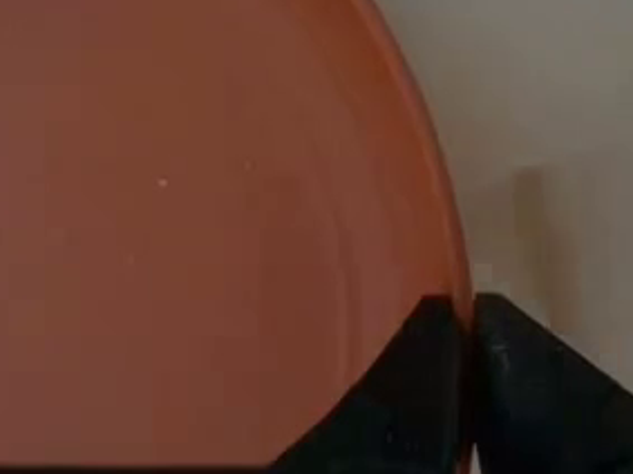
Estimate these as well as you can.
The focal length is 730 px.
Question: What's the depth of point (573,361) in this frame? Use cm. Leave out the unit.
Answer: 7.9

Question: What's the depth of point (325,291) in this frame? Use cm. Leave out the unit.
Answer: 12.8

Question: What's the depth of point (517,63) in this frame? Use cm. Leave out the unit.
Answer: 20.6

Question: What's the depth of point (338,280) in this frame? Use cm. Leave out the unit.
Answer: 12.7

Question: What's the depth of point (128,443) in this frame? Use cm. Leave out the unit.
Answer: 14.3

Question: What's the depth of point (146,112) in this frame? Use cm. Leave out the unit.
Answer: 13.4

